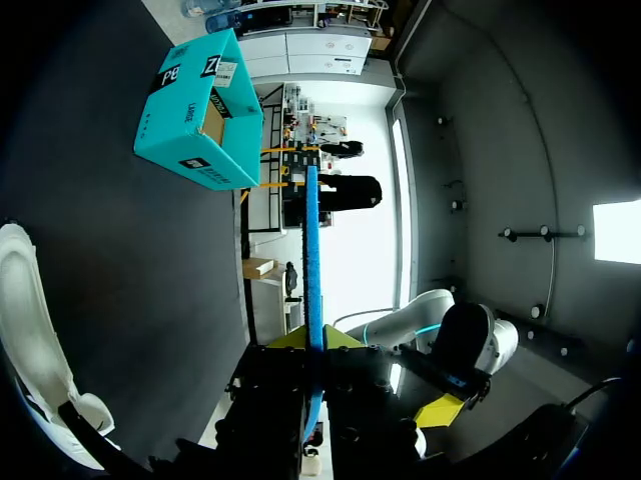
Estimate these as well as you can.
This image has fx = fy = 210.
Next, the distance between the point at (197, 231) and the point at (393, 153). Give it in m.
3.51 m

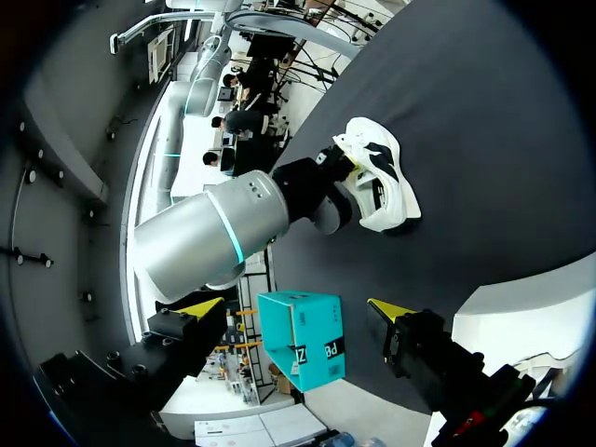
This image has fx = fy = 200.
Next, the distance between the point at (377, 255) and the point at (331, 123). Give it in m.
0.44 m

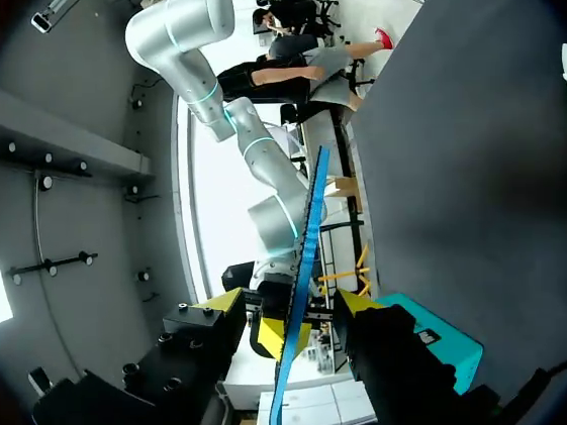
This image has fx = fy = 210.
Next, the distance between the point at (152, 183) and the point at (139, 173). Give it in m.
0.36 m

